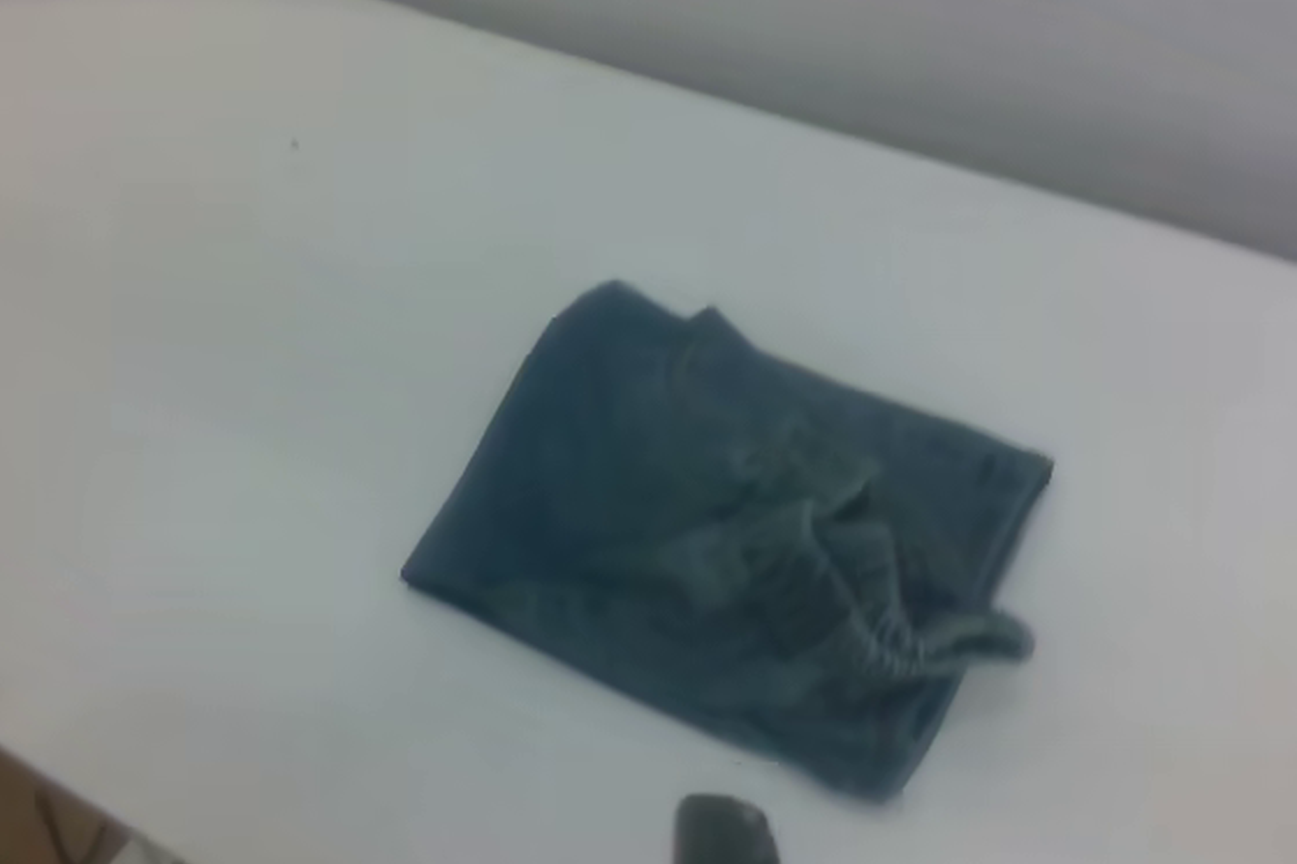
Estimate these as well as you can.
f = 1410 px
What's the range from the camera to the pants at <716, 524> (inches)? Answer: 25.9 inches
